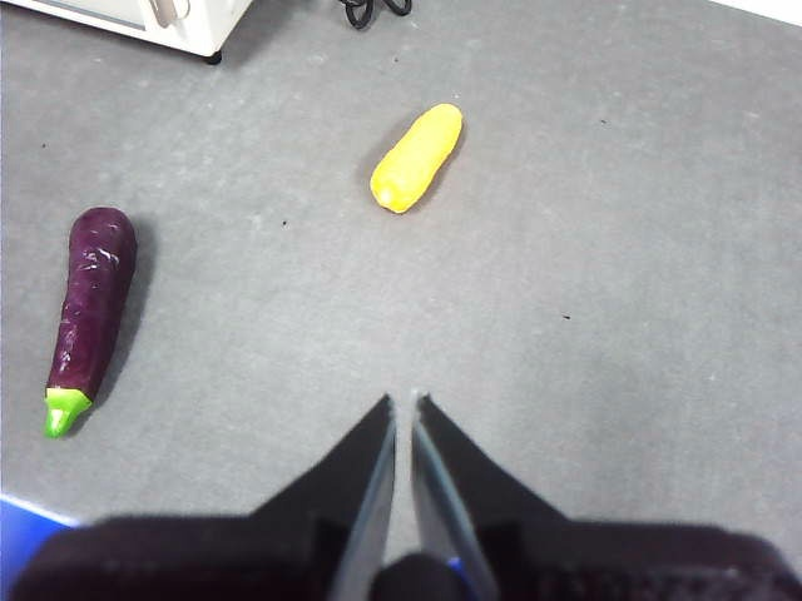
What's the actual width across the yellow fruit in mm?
That'd be about 43 mm.
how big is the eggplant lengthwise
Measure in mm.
Around 152 mm long.
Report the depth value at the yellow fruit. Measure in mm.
The depth is 477 mm.
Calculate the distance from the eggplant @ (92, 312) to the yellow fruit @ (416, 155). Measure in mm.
271 mm or so.
